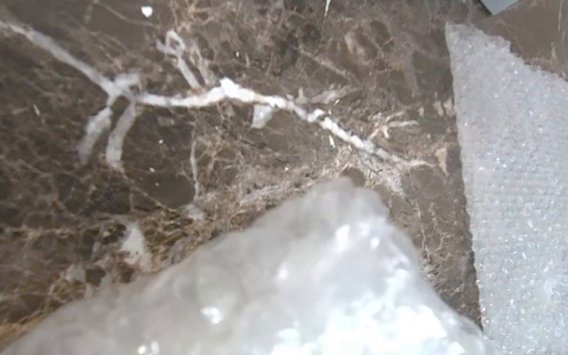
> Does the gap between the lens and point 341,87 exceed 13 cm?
Yep
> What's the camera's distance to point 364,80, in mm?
It's roughly 227 mm from the lens.
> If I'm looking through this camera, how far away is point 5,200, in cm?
It's roughly 10.6 cm from the lens.
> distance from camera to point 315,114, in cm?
Depth: 19.7 cm.
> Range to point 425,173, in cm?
The camera is 25.0 cm from point 425,173.
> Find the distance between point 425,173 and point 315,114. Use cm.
~8.8 cm
